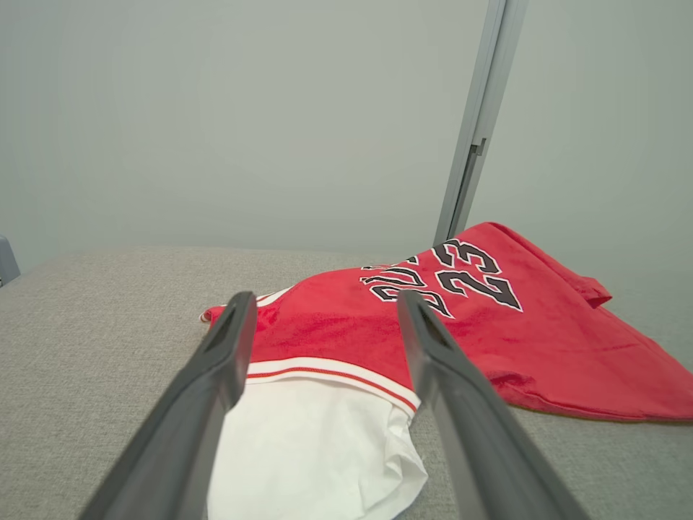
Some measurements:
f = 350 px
Of the spot at pixel (42,98) and the spot at pixel (305,473), the more distant from the viewpoint is the spot at pixel (42,98).
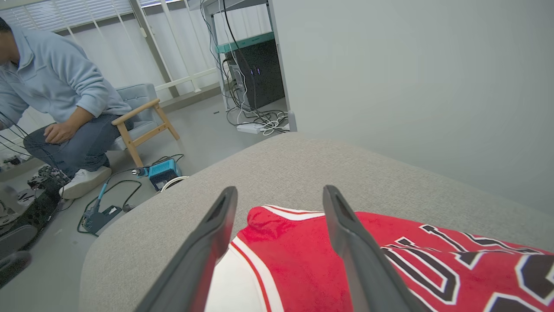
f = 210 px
Of the spot at pixel (299,158) and the spot at pixel (135,277), the more distant from the viewpoint is the spot at pixel (299,158).
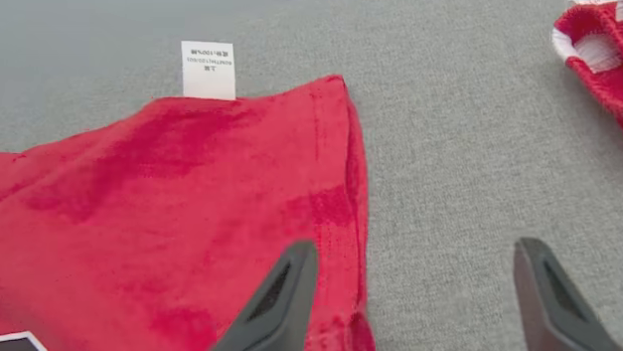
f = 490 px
Of the spot at pixel (216,121) and the spot at pixel (252,52), the more distant from the viewpoint is the spot at pixel (252,52).
